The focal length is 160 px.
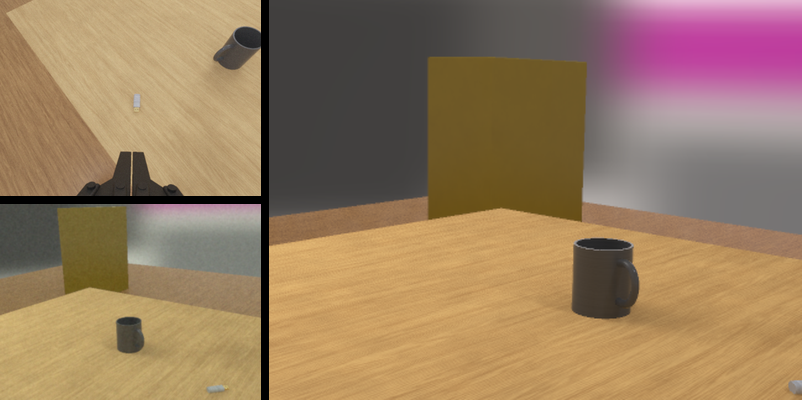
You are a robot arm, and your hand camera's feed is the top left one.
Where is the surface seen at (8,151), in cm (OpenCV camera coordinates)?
(-84.9, 37.5, 110.2)

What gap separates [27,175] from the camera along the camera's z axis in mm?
1040

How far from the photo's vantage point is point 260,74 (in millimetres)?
437

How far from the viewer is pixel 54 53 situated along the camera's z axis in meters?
0.483

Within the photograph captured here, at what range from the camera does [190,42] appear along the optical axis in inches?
19.23

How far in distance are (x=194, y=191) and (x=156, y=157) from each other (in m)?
0.100

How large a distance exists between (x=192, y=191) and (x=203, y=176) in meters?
0.039

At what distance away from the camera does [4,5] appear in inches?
68.01

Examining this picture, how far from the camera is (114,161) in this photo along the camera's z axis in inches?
14.02

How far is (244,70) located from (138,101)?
31.3 cm

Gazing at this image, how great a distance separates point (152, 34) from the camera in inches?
19.89

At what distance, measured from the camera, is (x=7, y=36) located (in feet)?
5.070

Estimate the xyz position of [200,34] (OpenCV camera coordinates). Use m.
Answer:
(0.220, -0.202, 0.501)

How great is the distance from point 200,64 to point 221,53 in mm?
60

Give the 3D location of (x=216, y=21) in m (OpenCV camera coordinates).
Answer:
(0.284, -0.252, 0.522)

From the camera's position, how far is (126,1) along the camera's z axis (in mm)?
573

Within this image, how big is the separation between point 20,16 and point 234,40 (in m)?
0.672

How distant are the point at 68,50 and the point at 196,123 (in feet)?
1.384
